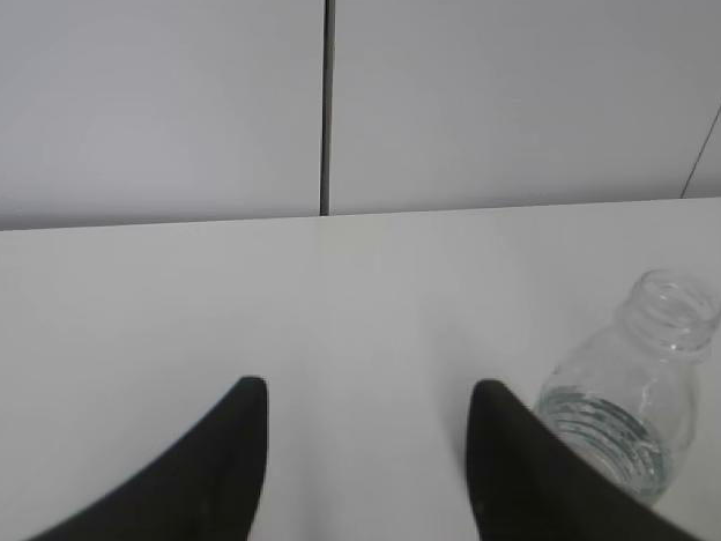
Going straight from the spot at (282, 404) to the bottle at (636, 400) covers 21 centimeters.
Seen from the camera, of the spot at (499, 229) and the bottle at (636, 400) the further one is the spot at (499, 229).
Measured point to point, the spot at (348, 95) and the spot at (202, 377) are 26 centimeters apart.
